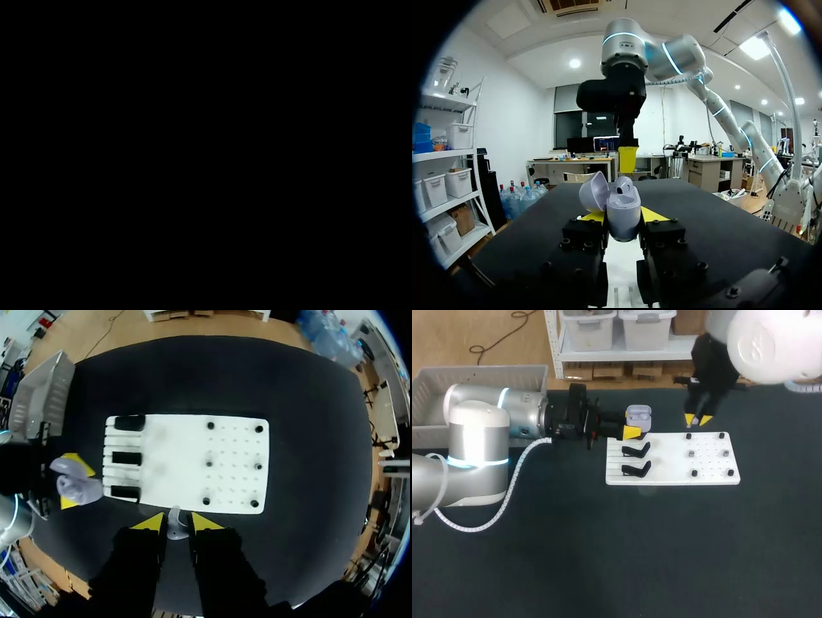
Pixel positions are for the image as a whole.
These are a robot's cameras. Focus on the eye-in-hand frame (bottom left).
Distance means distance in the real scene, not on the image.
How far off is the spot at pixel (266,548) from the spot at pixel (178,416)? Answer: 11.6 in
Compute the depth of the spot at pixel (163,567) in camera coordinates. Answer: 10.4 in
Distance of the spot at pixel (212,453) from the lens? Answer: 9.8 in
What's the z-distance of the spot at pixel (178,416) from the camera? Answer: 9.8 in
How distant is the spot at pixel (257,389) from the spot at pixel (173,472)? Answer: 8.2 in
